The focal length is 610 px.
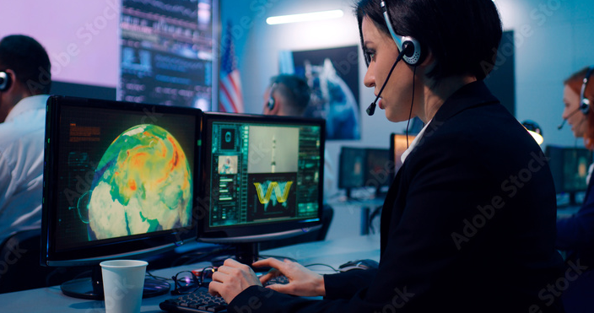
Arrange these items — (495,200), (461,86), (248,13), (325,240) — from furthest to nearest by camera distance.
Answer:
(248,13) → (325,240) → (461,86) → (495,200)

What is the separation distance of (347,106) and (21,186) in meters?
4.51

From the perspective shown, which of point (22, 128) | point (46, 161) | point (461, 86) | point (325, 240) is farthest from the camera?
point (325, 240)

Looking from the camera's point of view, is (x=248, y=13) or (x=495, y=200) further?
(x=248, y=13)

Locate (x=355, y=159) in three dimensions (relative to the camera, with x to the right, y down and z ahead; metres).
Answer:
(0.52, 0.02, 5.39)

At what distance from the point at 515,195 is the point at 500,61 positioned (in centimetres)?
484

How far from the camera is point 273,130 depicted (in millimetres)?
2020

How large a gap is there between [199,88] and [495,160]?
490cm

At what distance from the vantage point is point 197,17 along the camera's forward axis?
5584 mm

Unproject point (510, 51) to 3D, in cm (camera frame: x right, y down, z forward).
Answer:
(193, -95, 545)

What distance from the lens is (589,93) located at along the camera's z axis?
8.58 feet

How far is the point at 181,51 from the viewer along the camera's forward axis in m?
5.43

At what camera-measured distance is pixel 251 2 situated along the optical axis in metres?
6.78

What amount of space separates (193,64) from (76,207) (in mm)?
4289

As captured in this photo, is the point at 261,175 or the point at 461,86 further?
the point at 261,175

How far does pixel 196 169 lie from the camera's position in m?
1.80

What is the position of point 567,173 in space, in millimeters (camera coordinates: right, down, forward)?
(2189, 136, 4941)

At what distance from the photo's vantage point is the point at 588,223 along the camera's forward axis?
7.56ft

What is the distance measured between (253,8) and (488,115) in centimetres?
600

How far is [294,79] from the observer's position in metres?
3.86

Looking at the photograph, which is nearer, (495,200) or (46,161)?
(495,200)

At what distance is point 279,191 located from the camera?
206 centimetres

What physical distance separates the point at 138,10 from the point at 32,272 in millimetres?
3712
